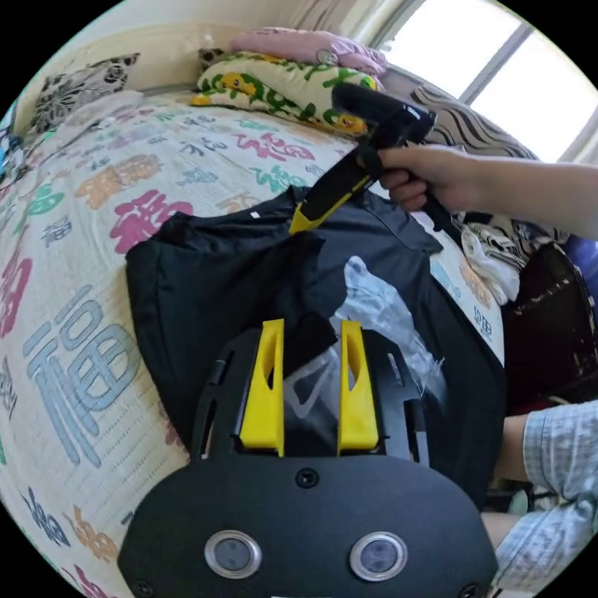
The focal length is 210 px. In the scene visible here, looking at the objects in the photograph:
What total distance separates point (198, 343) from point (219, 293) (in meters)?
0.056

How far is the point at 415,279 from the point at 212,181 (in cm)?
37.5

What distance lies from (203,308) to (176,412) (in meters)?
0.097

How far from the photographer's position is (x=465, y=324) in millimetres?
310

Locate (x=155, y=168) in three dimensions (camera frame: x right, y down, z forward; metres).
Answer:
(-0.269, -0.247, 0.289)

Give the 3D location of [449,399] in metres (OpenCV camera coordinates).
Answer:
(0.207, 0.135, 0.213)

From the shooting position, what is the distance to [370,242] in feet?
1.050

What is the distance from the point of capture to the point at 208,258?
21.7cm

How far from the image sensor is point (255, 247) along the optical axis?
243mm

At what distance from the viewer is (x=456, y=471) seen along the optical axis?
158 millimetres

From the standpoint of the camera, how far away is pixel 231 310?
195 mm

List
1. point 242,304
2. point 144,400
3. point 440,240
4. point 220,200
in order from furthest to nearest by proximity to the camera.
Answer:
point 440,240 > point 220,200 > point 242,304 > point 144,400

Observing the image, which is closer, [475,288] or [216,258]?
[216,258]

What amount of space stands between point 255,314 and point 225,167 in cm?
30.9

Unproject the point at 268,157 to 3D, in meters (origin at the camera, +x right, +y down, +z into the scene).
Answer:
(-0.071, -0.313, 0.396)

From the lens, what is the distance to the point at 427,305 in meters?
0.289

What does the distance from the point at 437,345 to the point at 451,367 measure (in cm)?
4.3

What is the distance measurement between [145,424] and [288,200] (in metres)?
0.331

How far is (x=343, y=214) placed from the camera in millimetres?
329

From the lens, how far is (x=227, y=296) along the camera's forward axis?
202mm

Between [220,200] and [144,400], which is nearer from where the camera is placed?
[144,400]

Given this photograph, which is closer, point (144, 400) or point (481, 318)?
point (144, 400)

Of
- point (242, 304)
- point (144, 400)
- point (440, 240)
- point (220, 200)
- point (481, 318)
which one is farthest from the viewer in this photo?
point (440, 240)
